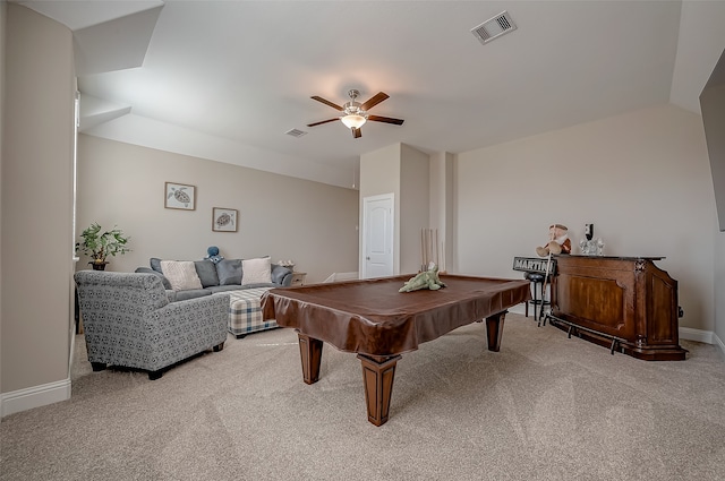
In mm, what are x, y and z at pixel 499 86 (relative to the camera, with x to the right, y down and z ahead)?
(1515, -1710, 3359)

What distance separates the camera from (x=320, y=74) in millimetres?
3152

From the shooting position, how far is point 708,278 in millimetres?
3516

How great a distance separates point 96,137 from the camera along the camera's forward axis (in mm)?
4223

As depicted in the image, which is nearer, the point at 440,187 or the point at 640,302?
the point at 640,302

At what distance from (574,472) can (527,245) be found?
402cm

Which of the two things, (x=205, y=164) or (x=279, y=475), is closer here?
(x=279, y=475)

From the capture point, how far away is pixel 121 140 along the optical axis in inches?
173

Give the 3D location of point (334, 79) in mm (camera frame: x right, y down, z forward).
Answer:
(-298, -1729, 3254)

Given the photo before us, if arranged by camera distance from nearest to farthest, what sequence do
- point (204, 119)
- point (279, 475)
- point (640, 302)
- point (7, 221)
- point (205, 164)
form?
point (279, 475) < point (7, 221) < point (640, 302) < point (204, 119) < point (205, 164)

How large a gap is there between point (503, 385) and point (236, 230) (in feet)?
16.1

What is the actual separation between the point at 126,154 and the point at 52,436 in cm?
408

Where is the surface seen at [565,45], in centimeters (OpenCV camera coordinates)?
(179, -172, 267)

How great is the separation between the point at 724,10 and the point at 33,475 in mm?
4675

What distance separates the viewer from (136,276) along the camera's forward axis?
2334 millimetres

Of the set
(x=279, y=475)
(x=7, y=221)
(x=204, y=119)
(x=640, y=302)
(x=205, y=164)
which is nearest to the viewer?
(x=279, y=475)

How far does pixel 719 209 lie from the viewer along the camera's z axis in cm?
241

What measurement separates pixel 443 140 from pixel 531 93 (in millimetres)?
1693

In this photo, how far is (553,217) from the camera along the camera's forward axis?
4.66 m

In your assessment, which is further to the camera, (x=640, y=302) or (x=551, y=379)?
(x=640, y=302)

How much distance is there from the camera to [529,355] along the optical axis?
291 cm

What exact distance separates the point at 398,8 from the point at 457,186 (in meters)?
3.96

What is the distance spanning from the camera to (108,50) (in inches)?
101
